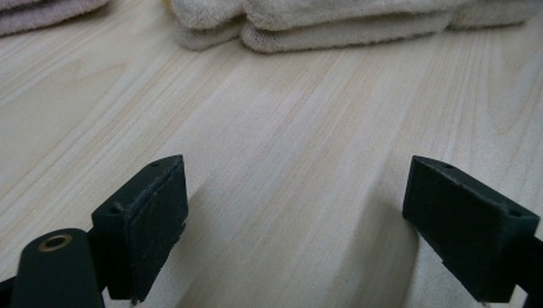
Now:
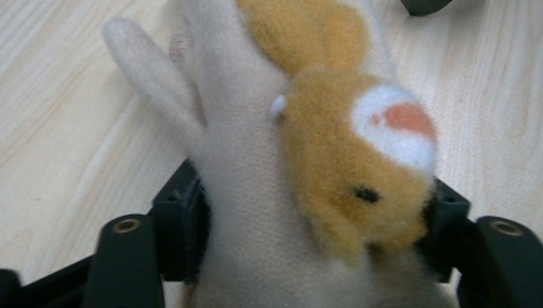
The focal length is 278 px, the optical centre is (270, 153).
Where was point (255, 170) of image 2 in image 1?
out of view
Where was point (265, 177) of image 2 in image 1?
out of view
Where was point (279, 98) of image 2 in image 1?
out of view
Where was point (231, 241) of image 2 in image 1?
out of view
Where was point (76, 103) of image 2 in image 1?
out of view
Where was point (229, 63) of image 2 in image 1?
out of view
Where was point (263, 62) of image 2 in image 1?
out of view
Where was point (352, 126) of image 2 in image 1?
out of view
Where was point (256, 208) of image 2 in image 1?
out of view
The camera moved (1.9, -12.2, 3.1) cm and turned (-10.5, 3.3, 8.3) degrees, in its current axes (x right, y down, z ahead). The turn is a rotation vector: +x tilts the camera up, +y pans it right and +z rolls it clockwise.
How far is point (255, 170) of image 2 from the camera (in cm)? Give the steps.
Match in image 1: out of view, so can't triangulate
Depth ≈ 5.6 cm
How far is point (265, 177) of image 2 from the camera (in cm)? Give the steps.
Match in image 1: out of view, so can't triangulate
Depth ≈ 5.5 cm
